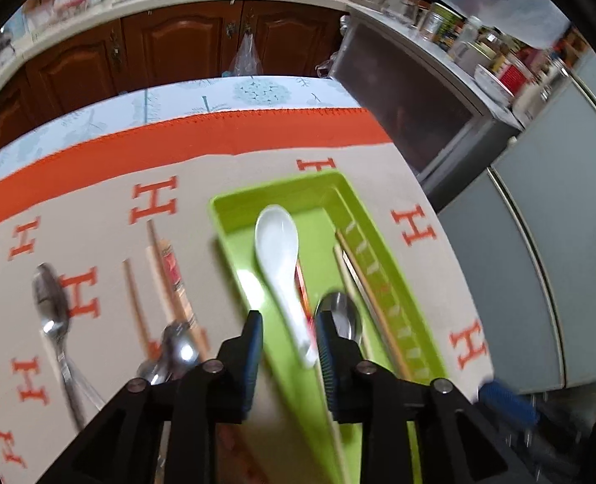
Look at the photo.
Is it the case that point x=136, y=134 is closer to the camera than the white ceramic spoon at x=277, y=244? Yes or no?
No.
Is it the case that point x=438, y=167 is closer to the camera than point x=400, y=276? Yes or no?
No.
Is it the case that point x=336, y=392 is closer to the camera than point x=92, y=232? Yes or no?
Yes.
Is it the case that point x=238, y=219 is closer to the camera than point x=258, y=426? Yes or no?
No.
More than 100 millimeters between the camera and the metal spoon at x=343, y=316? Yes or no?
Yes.
